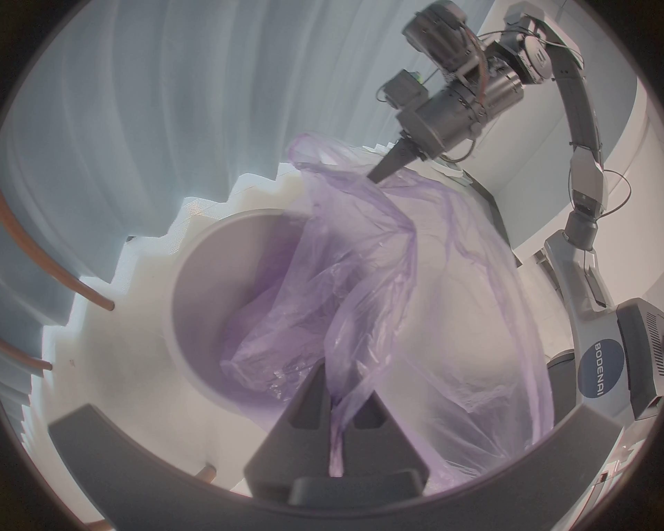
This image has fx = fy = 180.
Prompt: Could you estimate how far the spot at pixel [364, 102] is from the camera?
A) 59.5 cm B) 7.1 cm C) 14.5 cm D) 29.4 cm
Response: A

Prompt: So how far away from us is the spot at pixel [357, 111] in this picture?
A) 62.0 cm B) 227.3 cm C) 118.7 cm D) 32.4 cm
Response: A

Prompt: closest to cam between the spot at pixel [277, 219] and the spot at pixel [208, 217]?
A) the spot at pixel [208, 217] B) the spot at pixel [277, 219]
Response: B

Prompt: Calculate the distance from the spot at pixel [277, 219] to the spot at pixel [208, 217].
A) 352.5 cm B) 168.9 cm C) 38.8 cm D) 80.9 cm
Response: C

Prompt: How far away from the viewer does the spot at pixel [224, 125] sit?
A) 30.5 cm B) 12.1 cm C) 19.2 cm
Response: A

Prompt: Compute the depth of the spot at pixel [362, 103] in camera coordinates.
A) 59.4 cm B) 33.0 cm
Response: A

